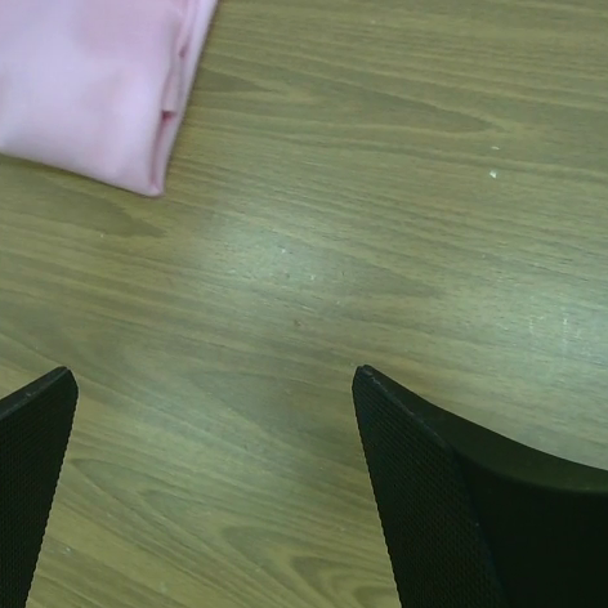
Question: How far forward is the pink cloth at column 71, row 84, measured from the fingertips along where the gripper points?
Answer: 158 mm.

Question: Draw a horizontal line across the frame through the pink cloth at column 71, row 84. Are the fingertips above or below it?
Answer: Below.

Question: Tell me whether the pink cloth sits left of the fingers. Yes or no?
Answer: Yes.

